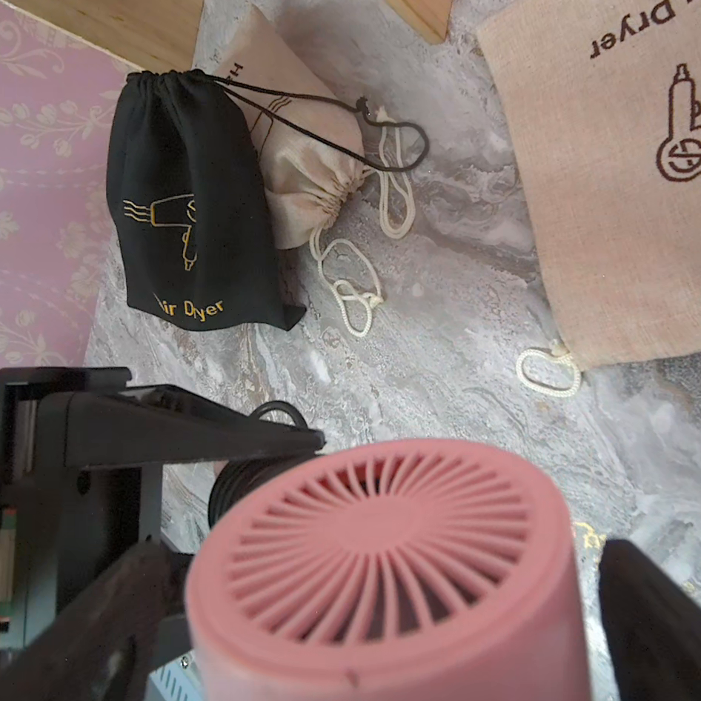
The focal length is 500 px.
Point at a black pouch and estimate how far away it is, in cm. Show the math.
Position in the image: (187, 204)
Edges: (114, 220), (263, 190)
Size in the image = sqrt((263 - 114)^2 + (220 - 190)^2) = 152 px
Physical size: about 13.0 cm
Depth = focal length * physical size / size in the image = 500 * 13.0 / 152 = 42.8 cm
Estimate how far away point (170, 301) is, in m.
0.445
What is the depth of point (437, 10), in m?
0.382
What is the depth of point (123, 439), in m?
0.159
